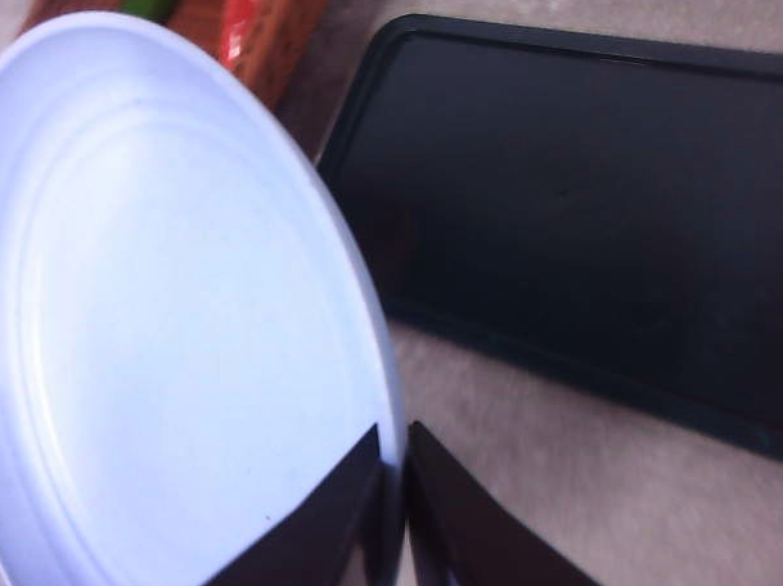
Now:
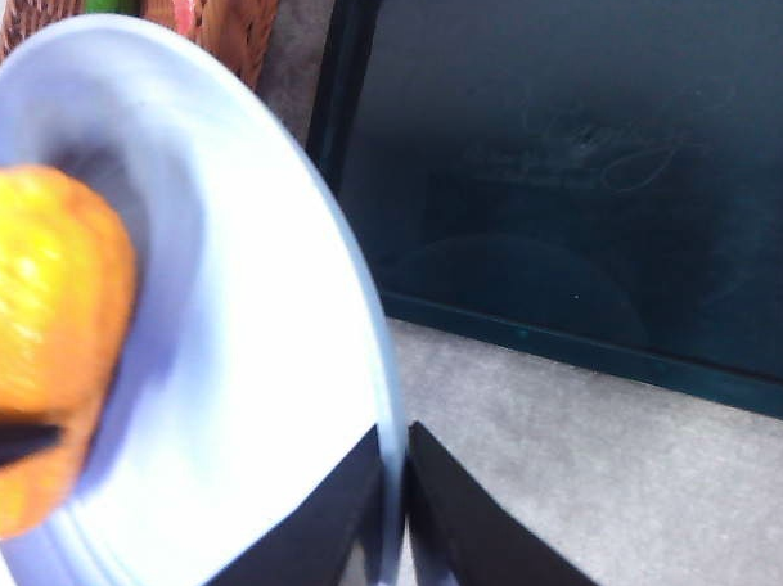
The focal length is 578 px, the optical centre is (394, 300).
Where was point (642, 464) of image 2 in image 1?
[574, 457]
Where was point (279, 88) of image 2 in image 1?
[301, 101]
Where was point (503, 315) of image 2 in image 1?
[476, 323]
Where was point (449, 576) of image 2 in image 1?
on the gripper
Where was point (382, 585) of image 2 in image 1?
moved
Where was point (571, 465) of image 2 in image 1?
[515, 454]
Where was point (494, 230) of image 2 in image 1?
[478, 252]
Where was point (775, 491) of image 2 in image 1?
[676, 487]
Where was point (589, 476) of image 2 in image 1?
[529, 464]
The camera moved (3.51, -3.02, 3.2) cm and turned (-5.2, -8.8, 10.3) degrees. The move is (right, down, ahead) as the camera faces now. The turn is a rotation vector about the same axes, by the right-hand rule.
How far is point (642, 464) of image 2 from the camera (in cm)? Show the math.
In image 1: (574, 457)
Lens distortion: small
With the camera's turn undone = (574, 457) rotated by (5.2, 8.8, -10.3) degrees = (695, 366)
Shift in y = 366 − 464 = -98 px
Pixels from centre = 366 − 300 = 66 px
Depth = (focal length × move down − pixels from centre × move ahead) / shift = (578 × (-3.02) − 66 × 3.2) / (-98) = (-1745.56 − 211.2) / (-98) = -1956.76 / (-98) = 20.0 cm
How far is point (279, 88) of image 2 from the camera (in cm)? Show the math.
In image 1: (301, 101)
Lens distortion: small
With the camera's turn undone = (301, 101) rotated by (5.2, 8.8, -10.3) degrees = (349, 57)
Shift in x = 349 − 279 = 70 px
Pixels from centre = 349 − 394 = -45 px
Depth = (focal length × move right − pixels from centre × move ahead) / shift = (578 × 3.51 − (-45) × 3.2) / 70 = (2028.78 − (-144)) / 70 = 2172.78 / 70 = 31.0 cm
